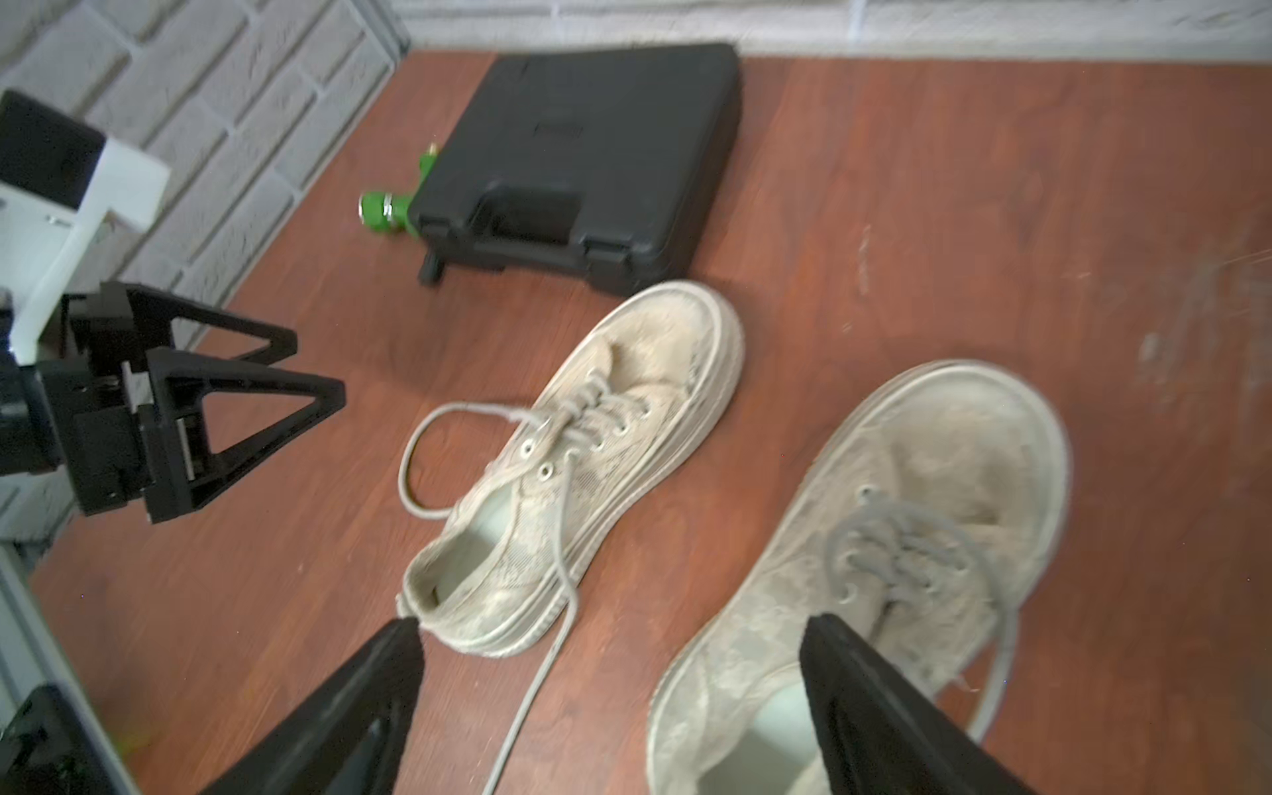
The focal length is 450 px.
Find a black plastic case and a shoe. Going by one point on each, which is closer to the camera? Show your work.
Black plastic case: at (572, 180), depth ≈ 31.3 cm
Shoe: at (916, 536), depth ≈ 19.0 cm
Depths: 19.0 < 31.3
Closer to the camera: shoe
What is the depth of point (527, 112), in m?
0.358
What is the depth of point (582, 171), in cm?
31.4
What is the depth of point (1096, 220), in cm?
26.6
